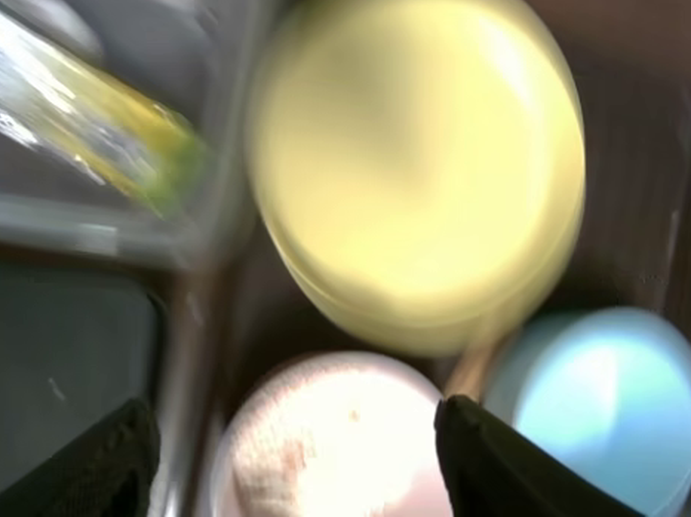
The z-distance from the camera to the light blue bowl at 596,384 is 29.4 cm.
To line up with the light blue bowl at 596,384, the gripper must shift right.
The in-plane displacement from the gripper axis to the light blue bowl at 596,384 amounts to 18.8 cm right and 13.1 cm down.
